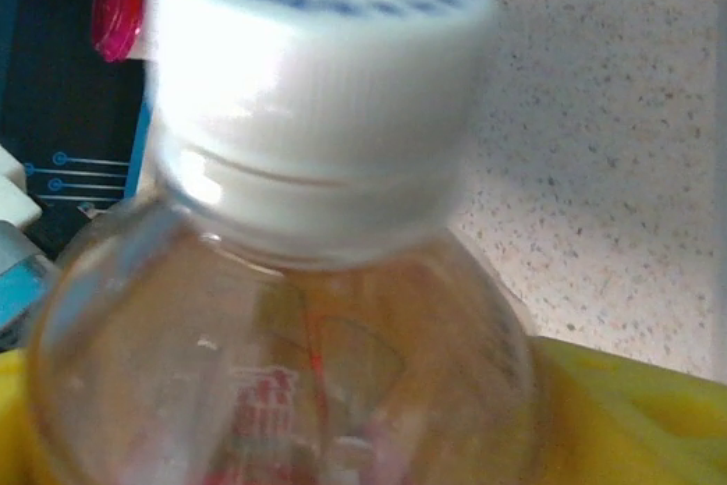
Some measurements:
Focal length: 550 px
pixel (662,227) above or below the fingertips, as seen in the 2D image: Above.
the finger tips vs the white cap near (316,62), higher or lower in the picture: Lower.
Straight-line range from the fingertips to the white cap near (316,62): 5.4 centimetres.
